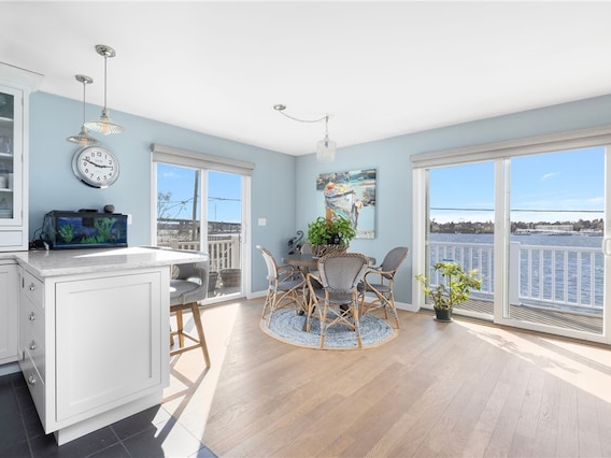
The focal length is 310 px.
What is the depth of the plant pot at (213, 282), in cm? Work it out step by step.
Edges: (214, 271), (212, 296)
Real span ≈ 36.5 cm
Span in the image = √((214 - 212)² + (296 - 271)²) = 25 px
Distance from the camera = focal length × real span / span in the image = 310 × 36.5 / 25 = 452.6 cm
